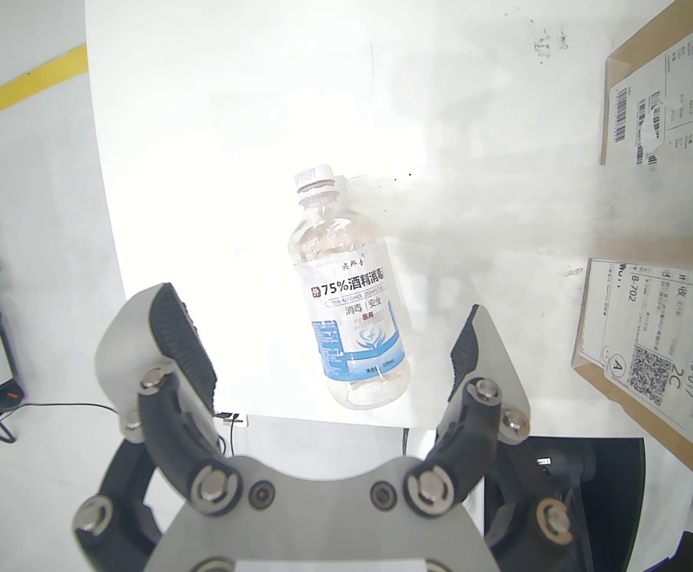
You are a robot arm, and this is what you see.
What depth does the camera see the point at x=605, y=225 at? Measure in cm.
21.4
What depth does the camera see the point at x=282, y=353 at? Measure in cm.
27.8
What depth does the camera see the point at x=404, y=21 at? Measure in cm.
21.0
